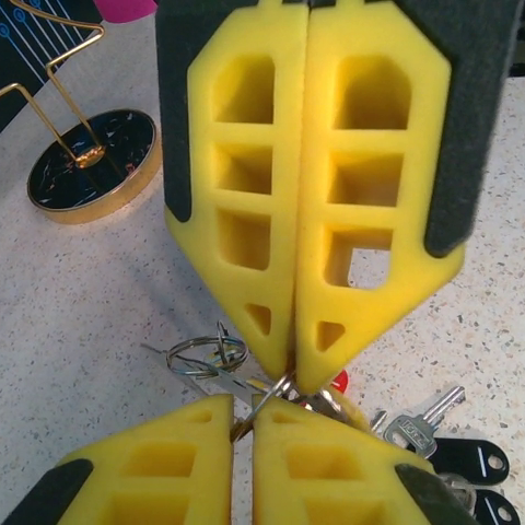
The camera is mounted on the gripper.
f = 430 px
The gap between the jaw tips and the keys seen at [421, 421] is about 0.183 m.
